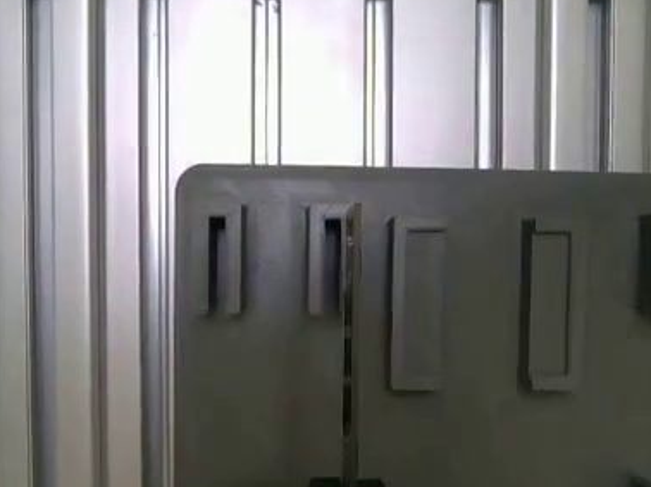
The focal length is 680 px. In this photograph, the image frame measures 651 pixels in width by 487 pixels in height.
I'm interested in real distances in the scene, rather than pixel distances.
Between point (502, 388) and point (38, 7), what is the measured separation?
0.211 metres

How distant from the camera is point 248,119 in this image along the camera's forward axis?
242 millimetres

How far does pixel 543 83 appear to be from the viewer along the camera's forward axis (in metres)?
0.251

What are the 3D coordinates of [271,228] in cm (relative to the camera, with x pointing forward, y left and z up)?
(23.2, 1.9, 0.5)

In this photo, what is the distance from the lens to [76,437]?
0.760ft

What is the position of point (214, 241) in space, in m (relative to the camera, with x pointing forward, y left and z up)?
(0.214, 0.035, 0.000)

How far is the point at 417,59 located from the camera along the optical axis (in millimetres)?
247

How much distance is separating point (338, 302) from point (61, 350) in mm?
99

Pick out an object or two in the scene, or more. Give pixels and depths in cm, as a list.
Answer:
- grey plastic tray (469, 456): 23.4 cm

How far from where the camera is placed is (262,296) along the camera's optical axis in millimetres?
230

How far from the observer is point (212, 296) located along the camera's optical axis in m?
0.212

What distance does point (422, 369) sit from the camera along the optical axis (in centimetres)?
22.6

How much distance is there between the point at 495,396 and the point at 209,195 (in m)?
0.121

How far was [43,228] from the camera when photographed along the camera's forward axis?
0.776 ft

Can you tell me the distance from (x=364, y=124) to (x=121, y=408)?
0.133m
